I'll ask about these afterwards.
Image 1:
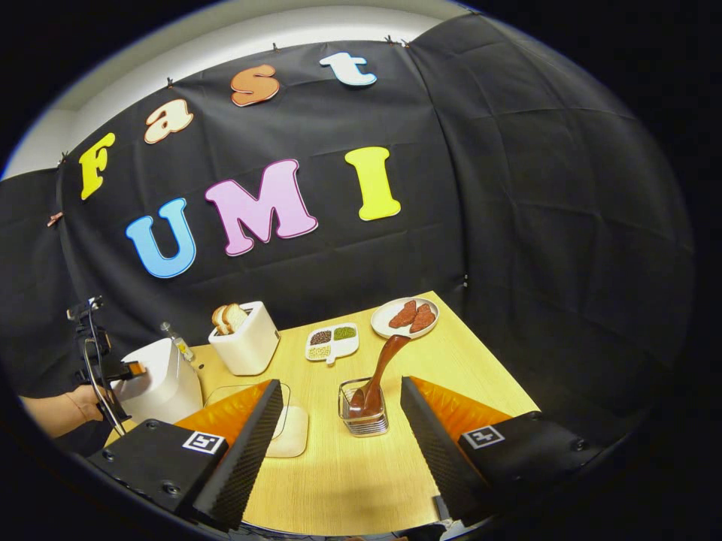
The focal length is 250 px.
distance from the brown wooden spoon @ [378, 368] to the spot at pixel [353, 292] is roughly 56 cm
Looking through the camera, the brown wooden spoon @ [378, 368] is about 35 cm away.
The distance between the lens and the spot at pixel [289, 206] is 77 cm.
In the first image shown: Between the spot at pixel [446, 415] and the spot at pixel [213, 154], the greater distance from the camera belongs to the spot at pixel [213, 154].
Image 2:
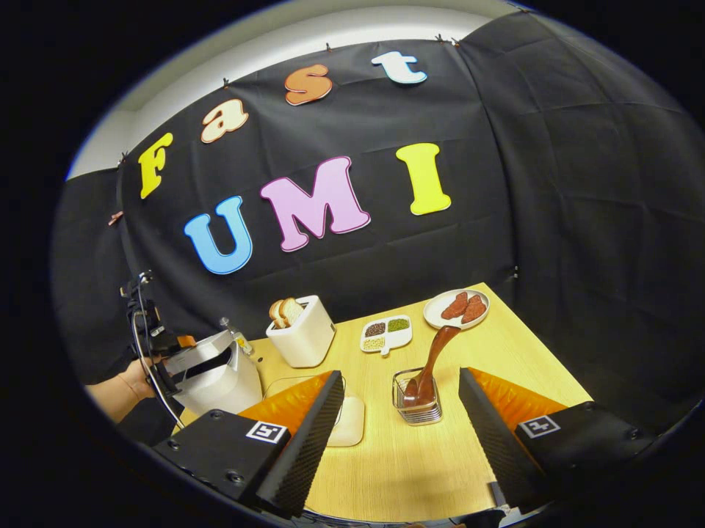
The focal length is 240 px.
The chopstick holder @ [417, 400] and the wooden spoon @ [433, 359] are 8 cm apart.
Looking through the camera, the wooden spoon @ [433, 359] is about 34 cm away.
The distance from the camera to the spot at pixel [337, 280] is 90 cm.
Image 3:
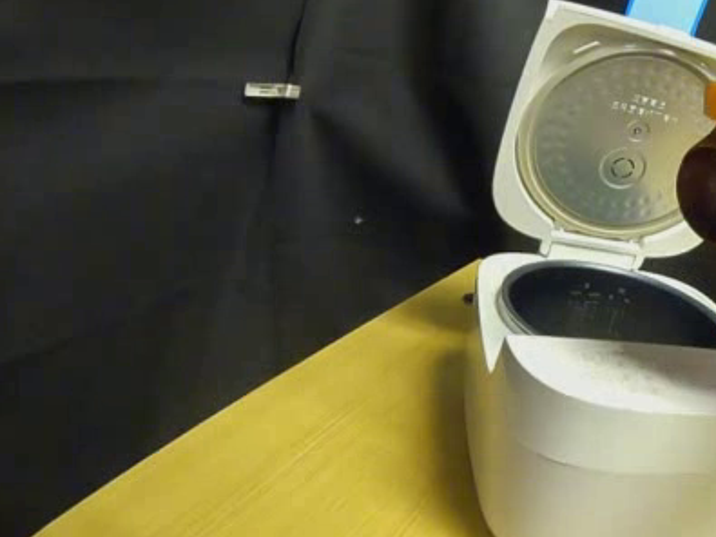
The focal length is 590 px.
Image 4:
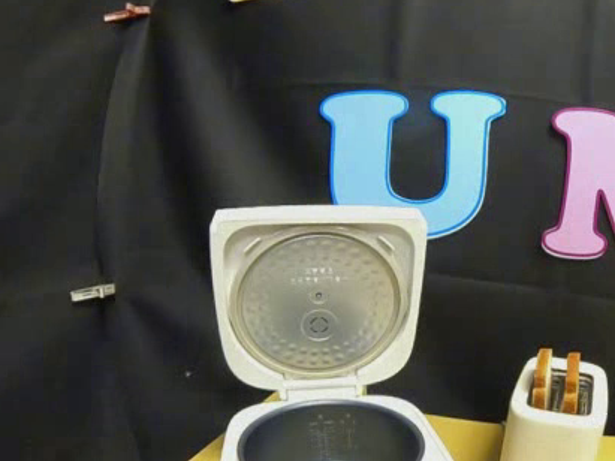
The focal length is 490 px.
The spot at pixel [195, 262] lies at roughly 97 cm from the camera.
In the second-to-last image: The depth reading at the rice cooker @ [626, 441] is 28 cm.
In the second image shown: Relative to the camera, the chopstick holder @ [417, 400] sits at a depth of 30 cm.
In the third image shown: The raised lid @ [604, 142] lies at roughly 47 cm from the camera.
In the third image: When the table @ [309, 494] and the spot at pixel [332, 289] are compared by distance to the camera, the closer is the table @ [309, 494].
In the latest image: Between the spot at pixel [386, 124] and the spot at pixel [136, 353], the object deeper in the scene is the spot at pixel [136, 353].
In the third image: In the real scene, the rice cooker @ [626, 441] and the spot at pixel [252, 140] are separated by 86 cm, point to point.
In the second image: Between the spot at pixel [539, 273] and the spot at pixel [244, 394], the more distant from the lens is the spot at pixel [539, 273].
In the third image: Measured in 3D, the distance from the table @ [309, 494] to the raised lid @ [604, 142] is 41 cm.
